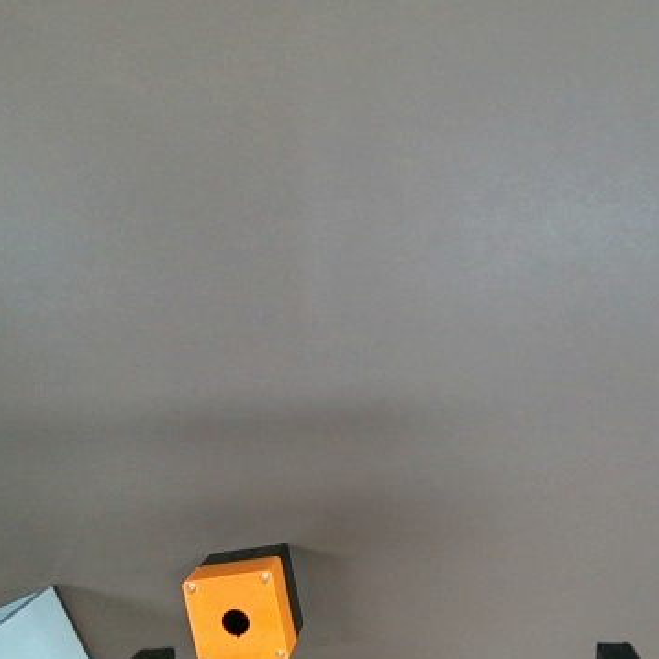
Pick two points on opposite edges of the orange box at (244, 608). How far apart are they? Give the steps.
Physical size ~ 8.6 cm
Edge pixels: (189, 619), (297, 599)
Apparent size = sqrt((297 - 189)**2 + (619 - 599)**2) = 110 px
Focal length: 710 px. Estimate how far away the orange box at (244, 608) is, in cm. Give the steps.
Distance from the camera = focal length * physical size / apparent size = 710 * 8.6 / 110 = 55.5 cm
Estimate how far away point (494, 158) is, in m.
0.56
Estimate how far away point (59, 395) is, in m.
0.59
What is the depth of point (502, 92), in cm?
55.3
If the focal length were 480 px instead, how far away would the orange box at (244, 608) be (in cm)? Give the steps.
Distance from the camera = focal length * physical size / apparent size = 480 * 8.6 / 110 = 37.5 cm
